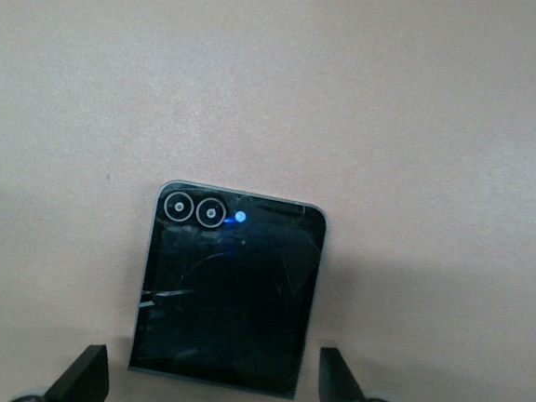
- From this photo, how wide is the square phone? (Unit: cm) Number only.
= 7.3
- Find the depth of the square phone. (Unit: cm) Number only.
= 15.5
